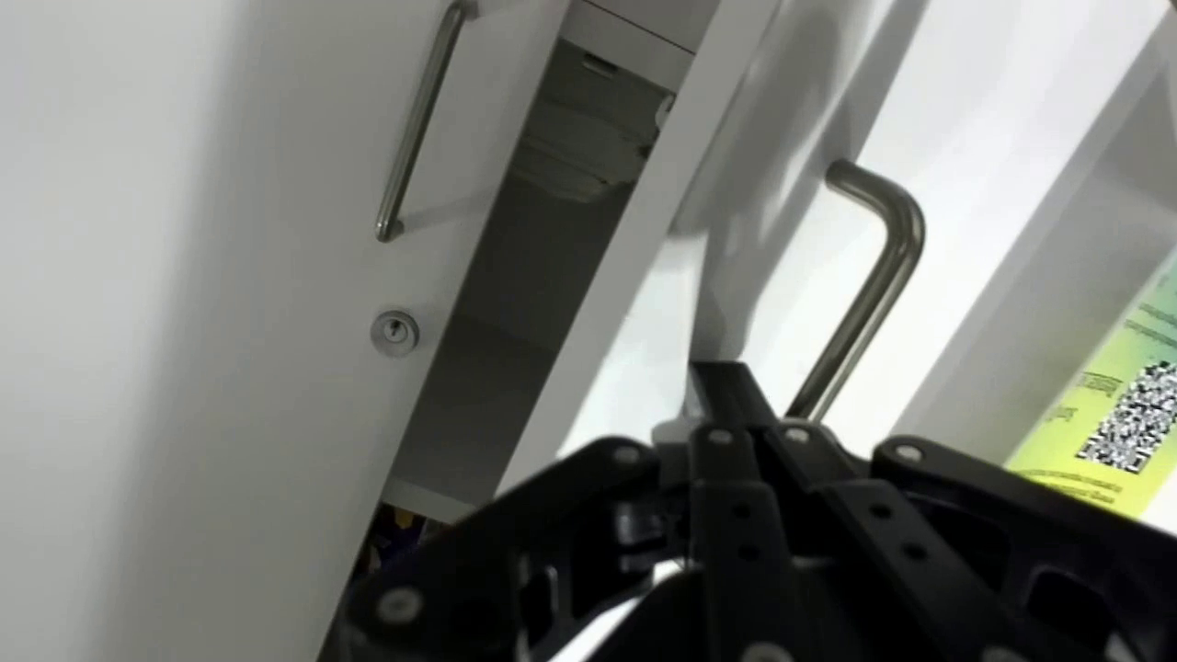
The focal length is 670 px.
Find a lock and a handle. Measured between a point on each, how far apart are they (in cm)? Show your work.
Lock: pixel (394, 327), depth ≈ 32.4 cm
Handle: pixel (851, 180), depth ≈ 15.9 cm
Gap across the image ≈ 16.0 cm
Depth gap = 32.4 - 15.9 = 16.5 cm
Distance = √(gap across the image² + depth gap²) = √(16.0² + 16.5²) = 23.0 cm
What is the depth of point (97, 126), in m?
0.302
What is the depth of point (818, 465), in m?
0.117
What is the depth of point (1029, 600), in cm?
10.2
